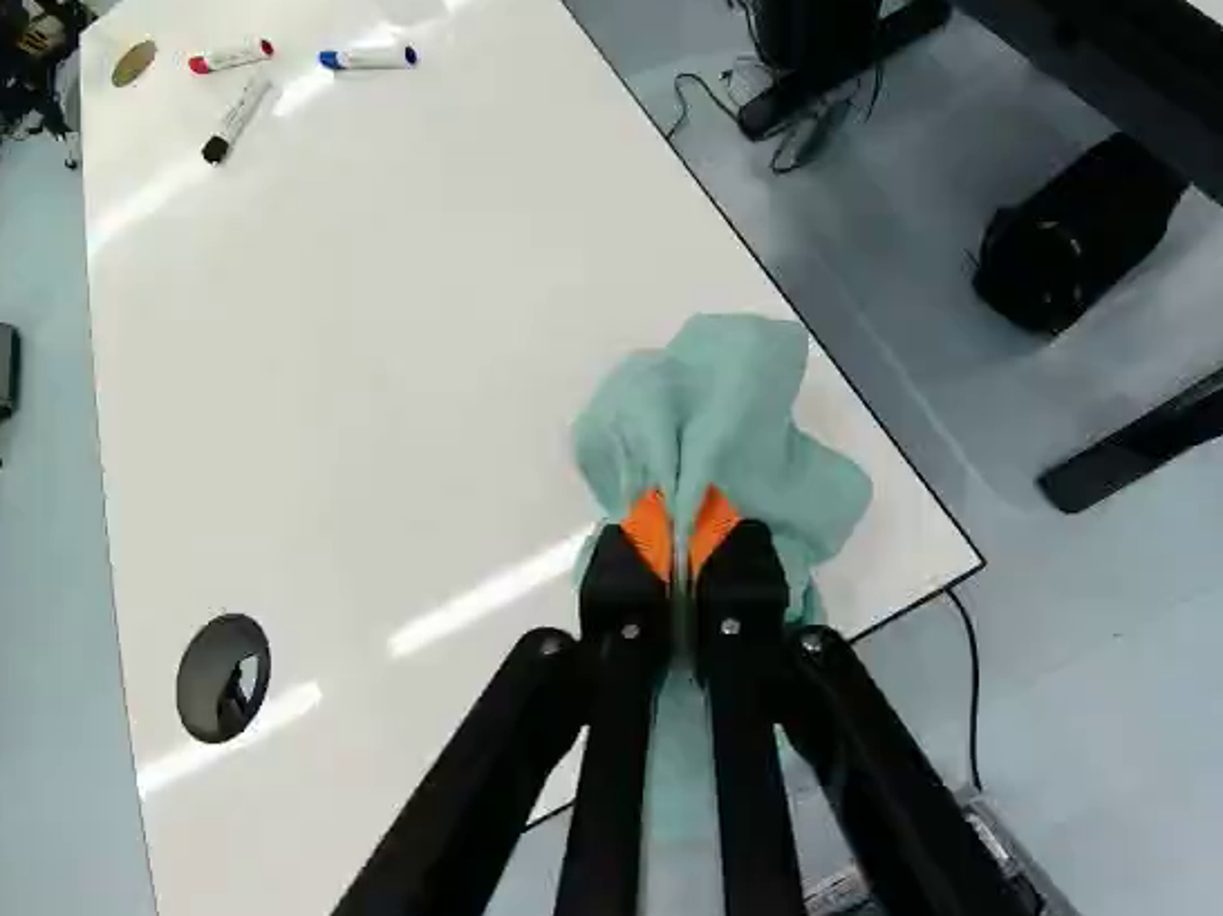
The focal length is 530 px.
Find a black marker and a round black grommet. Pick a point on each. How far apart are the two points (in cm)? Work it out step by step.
Black marker: at (234, 117), depth ≈ 57.6 cm
Round black grommet: at (225, 677), depth ≈ 36.6 cm
Difference across the image ≈ 53.9 cm
Depth difference = 57.6 − 36.6 = 21.0 cm
Straight-line distance = √(difference across the image² + depth difference²) = √(53.9² + 21.0²) = 57.8 cm
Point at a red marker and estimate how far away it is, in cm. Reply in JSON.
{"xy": [229, 57], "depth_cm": 61.8}
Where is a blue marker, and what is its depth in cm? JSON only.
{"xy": [368, 57], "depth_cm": 55.5}
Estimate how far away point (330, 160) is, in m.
0.530
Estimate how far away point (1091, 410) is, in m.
1.034
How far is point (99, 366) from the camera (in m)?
0.508
